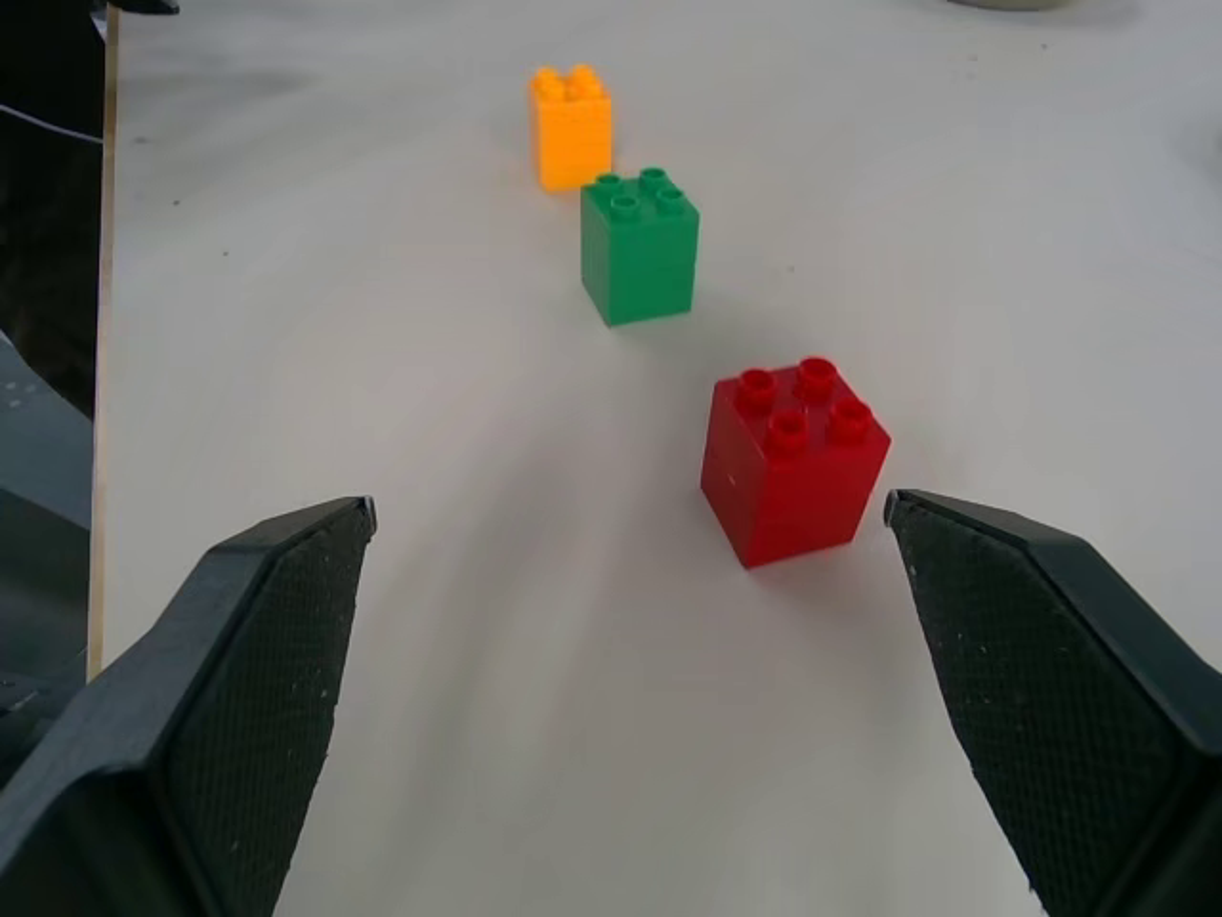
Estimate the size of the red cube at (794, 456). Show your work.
Real span ≈ 4.9 cm
Opposite edges: (702, 480), (885, 433)
Span in the image = √((885 - 702)² + (480 - 433)²) = 189 px
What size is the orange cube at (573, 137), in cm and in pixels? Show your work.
Real span ≈ 4.6 cm
Opposite edges: (569, 75), (577, 188)
Span in the image = √((577 - 569)² + (188 - 75)²) = 113 px
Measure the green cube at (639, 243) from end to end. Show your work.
Real span ≈ 4.8 cm
Opposite edges: (639, 178), (639, 319)
Span in the image = 319 - 178 = 141 px
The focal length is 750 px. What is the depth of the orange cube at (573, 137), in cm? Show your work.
Depth = focal length × real span / span in the image = 750 × 4.6 / 113 = 30.5 cm
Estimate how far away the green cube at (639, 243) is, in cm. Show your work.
Depth = focal length × real span / span in the image = 750 × 4.8 / 141 = 25.5 cm
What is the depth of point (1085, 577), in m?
0.070
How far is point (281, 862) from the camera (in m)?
0.069
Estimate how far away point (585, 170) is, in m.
0.328
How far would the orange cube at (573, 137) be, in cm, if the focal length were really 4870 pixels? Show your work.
Depth = focal length × real span / span in the image = 4870 × 4.6 / 113 = 198.2 cm
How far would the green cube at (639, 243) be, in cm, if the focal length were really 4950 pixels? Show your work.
Depth = focal length × real span / span in the image = 4950 × 4.8 / 141 = 168.5 cm
